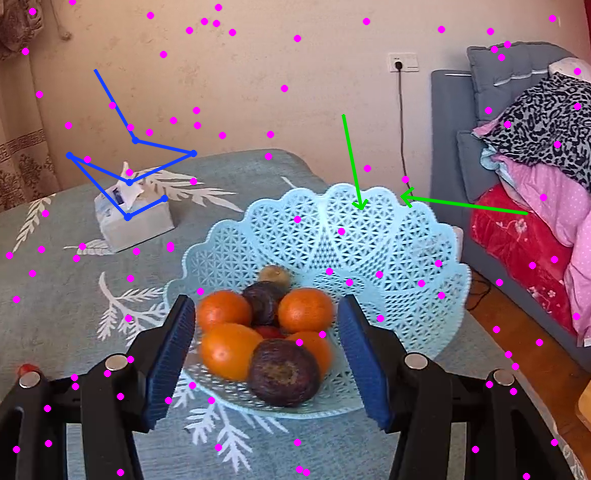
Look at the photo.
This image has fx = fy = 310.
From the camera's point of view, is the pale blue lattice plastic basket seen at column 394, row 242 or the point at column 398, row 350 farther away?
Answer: I'd go with the pale blue lattice plastic basket seen at column 394, row 242.
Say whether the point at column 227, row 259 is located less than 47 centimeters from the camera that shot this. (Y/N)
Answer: Y
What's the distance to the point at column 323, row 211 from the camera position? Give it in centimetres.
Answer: 29.5 centimeters, roughly.
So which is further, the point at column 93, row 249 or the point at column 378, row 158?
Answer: It's the point at column 378, row 158.
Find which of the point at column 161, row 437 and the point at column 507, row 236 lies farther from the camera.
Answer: The point at column 507, row 236 is the farther one.
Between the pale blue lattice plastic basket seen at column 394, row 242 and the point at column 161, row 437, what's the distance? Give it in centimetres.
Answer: I'd say 23.4 centimeters.
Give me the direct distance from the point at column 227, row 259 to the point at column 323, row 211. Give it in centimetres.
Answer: Roughly 10.0 centimeters in a straight line.
